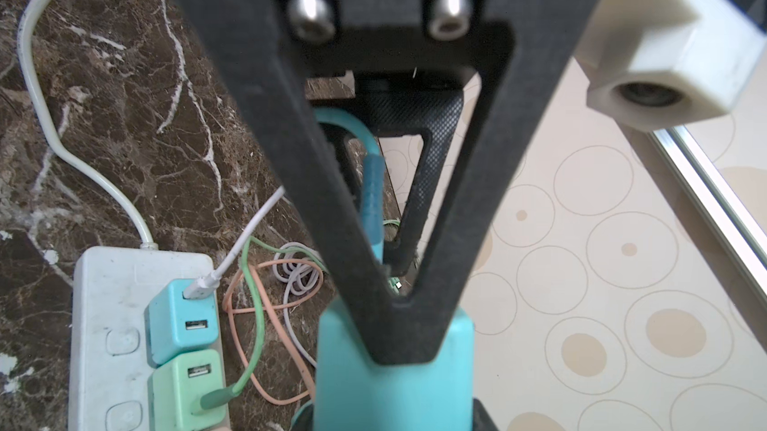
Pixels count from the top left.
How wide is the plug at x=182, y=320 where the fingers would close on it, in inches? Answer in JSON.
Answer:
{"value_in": 1.7}
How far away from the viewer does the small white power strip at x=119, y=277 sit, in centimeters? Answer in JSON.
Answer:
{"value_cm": 19.9}
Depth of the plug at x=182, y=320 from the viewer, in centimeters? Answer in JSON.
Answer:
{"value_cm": 17.9}
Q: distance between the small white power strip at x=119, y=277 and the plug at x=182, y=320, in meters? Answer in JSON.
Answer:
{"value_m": 0.063}
